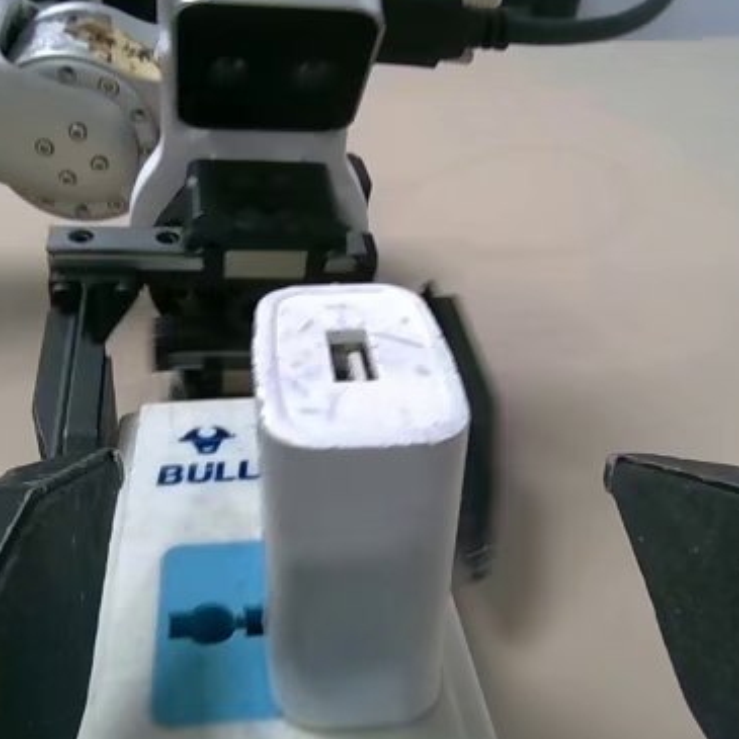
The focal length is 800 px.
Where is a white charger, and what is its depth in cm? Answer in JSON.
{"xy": [361, 397], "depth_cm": 9.3}
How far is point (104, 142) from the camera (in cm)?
25.0
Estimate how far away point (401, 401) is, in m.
0.092
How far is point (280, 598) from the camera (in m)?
0.098
